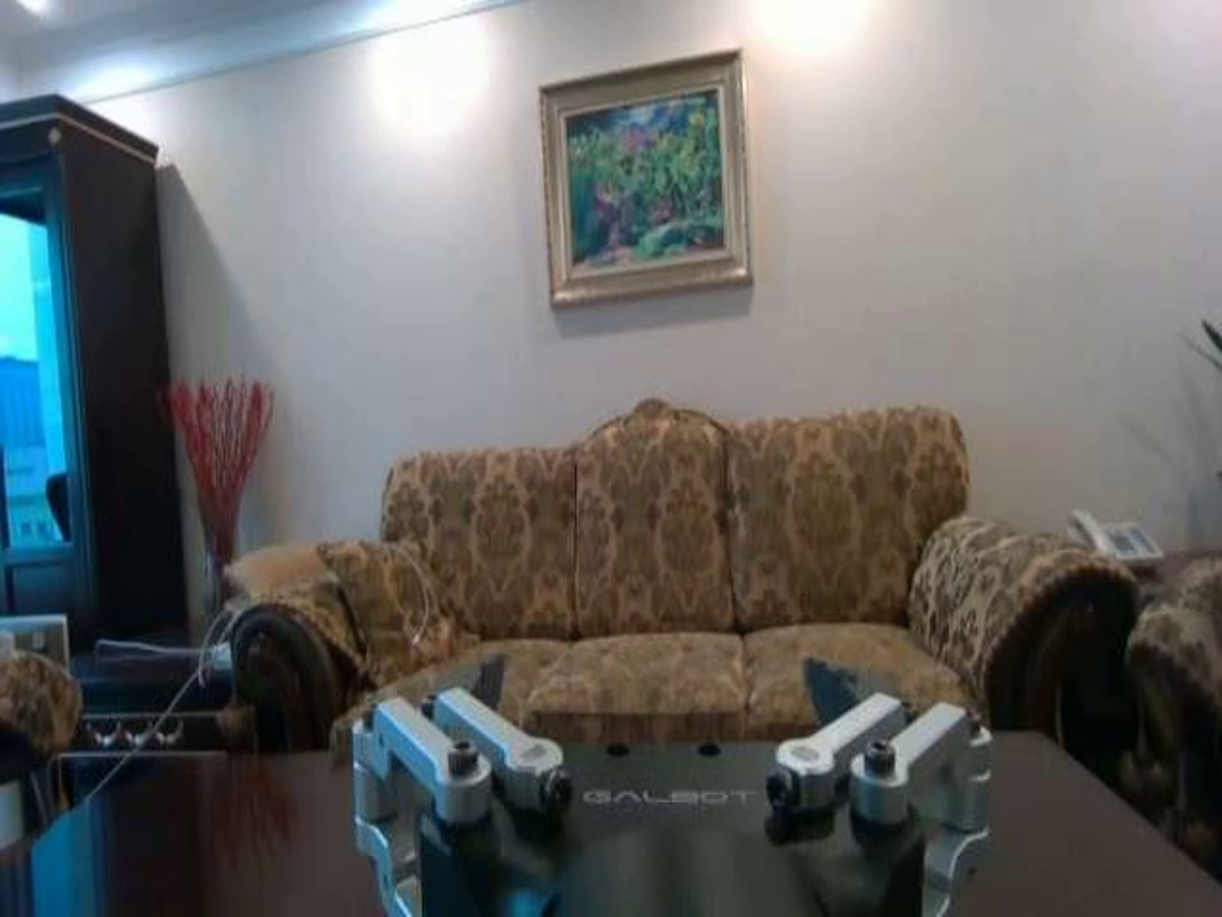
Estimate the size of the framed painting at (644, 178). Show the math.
Actual size ≈ 76.7 cm
Endpoints: (545, 184), (745, 173)
Size in the image = sqrt((745 - 545)^2 + (184 - 173)^2) = 200 px
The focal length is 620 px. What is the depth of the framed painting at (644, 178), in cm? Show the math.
Distance = focal length * actual size / size in the image = 620 * 76.7 / 200 = 237.8 cm
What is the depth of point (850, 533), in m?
1.948
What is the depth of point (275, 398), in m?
2.674
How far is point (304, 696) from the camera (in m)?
1.665
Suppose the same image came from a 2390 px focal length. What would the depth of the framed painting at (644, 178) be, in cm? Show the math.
Distance = focal length * actual size / size in the image = 2390 * 76.7 / 200 = 916.6 cm
